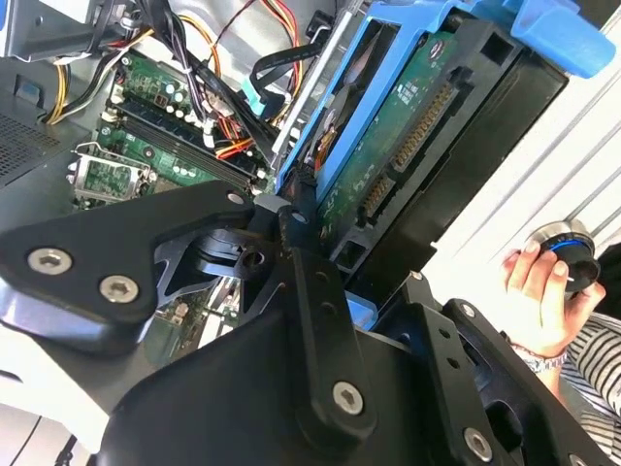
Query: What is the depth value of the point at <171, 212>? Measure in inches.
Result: I'd say 3.5 in.
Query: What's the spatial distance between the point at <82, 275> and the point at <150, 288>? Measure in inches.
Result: My estimate is 0.4 in.
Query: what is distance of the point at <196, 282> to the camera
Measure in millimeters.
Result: Looks like 102 mm.
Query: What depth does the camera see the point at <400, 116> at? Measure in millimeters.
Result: 109 mm, roughly.
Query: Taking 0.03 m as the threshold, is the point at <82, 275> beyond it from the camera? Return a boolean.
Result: true
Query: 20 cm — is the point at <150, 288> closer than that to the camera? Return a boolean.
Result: true
